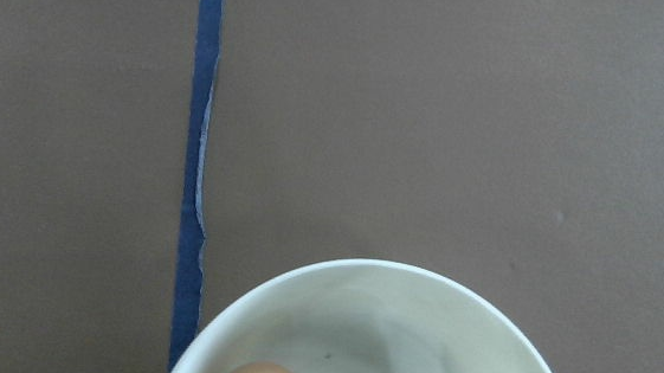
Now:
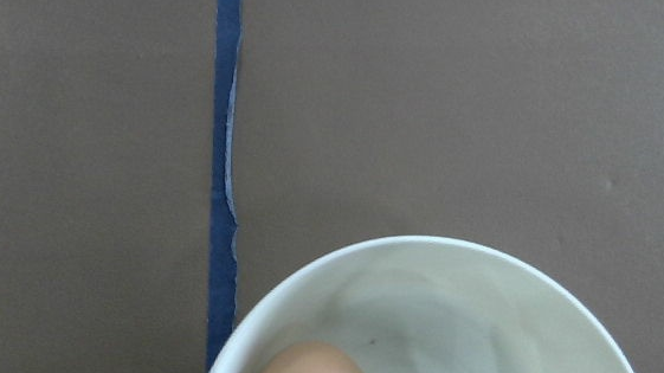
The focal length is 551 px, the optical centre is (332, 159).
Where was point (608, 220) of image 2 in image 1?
[558, 250]
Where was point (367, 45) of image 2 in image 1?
[340, 71]
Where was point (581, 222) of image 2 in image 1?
[533, 250]
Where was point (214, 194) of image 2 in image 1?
[185, 207]
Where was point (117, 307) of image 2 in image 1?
[84, 312]
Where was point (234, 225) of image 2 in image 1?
[203, 238]
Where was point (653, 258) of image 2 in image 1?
[598, 288]
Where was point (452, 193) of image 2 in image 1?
[413, 217]
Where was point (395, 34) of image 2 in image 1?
[367, 62]
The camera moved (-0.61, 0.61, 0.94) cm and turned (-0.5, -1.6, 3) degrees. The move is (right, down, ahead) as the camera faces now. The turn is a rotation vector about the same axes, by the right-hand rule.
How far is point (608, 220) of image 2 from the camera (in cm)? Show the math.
Same point in image 1: (558, 250)
Lens distortion: small
Corrected for the turn = (558, 250) rotated by (0.5, 1.6, -3) degrees = (580, 234)
Parallax in x = 580 - 608 = -28 px
Pixels from centre = 580 - 332 = 248 px
Depth = (focal length * move right - pixels from centre * move ahead) / parallax = (551 * (-0.61) - 248 * 0.94) / (-28) = (-336.11 - 233.12) / (-28) = -569.23 / (-28) = 20.3 cm
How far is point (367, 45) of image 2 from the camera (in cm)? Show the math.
Same point in image 1: (340, 71)
Lens distortion: small
Corrected for the turn = (340, 71) rotated by (0.5, 1.6, -3) degrees = (351, 65)
Parallax in y = 65 - 45 = 20 px
Pixels from centre = 65 - 159 = -94 px
Depth = (focal length * move down - pixels from centre * move ahead) / parallax = (551 * 0.61 - (-94) * 0.94) / 20 = (336.11 - (-88.36)) / 20 = 424.47 / 20 = 21.2 cm
